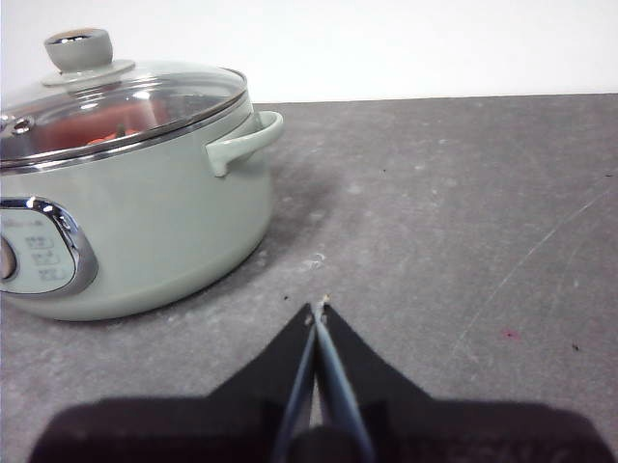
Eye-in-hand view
Q1. Work out how far the pot located at column 126, row 213 is from the camera's viewpoint. Roughly is fine.
A1. ~28 cm

Q2. How far off is the point at column 443, row 319 from whoever took this picture? Roughly is fine.
A2. ~30 cm

Q3. How far from the point at column 265, row 165 is the pot located at column 126, row 213? Roughly is fine.
A3. ~13 cm

Q4. How far away does the point at column 58, row 84 sit from the point where this was shot? Roughly is fine.
A4. ~31 cm

